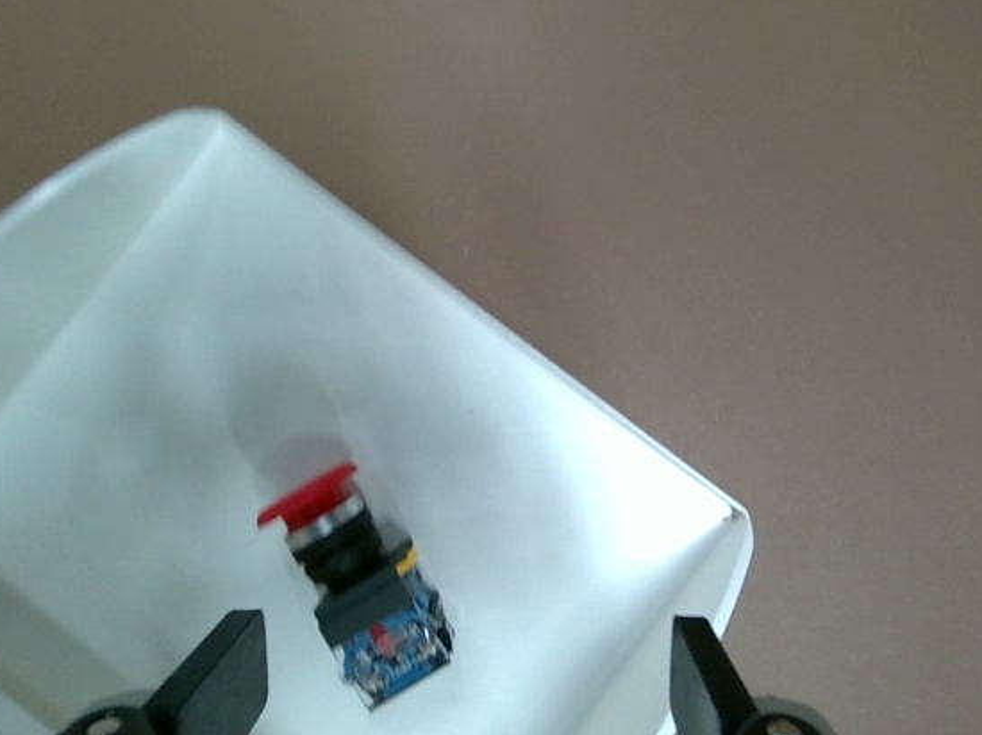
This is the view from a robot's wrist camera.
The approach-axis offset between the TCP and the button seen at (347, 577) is 7.2 centimetres.
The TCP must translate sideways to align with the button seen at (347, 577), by 4.8 centimetres to the left.
